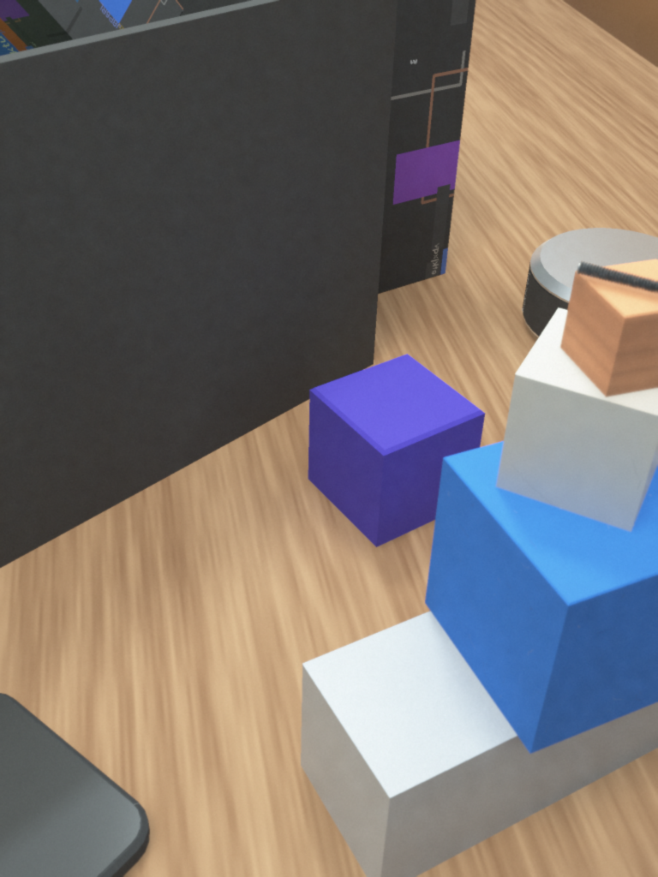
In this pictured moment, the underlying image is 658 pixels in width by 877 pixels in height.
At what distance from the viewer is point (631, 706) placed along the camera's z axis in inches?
9.94

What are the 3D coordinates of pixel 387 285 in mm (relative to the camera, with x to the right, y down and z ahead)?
(31, -79, 514)

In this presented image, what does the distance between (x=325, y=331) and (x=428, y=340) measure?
0.247 feet

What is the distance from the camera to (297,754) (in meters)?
0.296

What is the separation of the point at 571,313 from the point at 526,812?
146 mm

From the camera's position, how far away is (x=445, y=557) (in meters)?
0.263

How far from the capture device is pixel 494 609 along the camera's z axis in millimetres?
243

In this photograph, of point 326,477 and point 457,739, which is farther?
point 326,477

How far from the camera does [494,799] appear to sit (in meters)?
0.264

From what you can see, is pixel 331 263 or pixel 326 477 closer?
pixel 326 477

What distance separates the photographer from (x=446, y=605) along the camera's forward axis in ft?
0.883

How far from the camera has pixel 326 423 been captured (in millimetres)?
366

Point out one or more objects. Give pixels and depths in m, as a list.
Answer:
- block [545,601]: 0.220 m
- cube [614,331]: 0.206 m

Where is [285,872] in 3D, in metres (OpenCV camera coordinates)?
(-0.012, 0.117, 0.267)

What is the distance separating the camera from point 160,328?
355 mm

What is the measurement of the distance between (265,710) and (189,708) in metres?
0.023

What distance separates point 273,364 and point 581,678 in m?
0.214

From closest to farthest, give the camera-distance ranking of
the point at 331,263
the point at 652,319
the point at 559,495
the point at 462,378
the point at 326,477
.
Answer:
the point at 652,319 < the point at 559,495 < the point at 326,477 < the point at 331,263 < the point at 462,378
